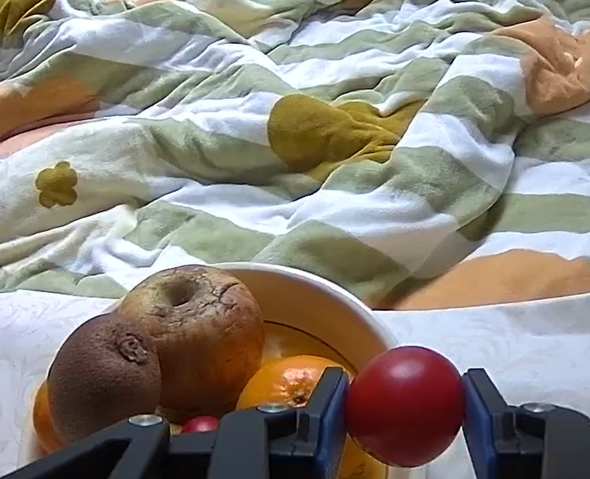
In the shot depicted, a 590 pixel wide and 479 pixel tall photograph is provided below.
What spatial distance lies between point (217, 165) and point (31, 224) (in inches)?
10.25

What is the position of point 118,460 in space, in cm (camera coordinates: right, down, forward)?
(-3.0, 3.5, 8.7)

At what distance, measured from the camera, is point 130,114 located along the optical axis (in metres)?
0.802

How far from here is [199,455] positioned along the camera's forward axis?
0.307ft

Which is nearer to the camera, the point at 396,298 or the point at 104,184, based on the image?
the point at 396,298

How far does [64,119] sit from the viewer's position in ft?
2.724

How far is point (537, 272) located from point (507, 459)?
40.3cm

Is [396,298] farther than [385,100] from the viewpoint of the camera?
No

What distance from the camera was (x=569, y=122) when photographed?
64.9cm

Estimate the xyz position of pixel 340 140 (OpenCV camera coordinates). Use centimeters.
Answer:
(4.9, -10.9, 64.1)

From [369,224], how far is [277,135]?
0.209m

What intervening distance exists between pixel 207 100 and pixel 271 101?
0.119 metres

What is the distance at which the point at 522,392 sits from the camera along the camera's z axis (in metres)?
0.253

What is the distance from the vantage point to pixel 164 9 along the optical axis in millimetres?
862

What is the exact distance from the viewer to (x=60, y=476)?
79 mm

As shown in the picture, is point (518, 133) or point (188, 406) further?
point (518, 133)

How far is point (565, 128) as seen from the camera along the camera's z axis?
25.35 inches
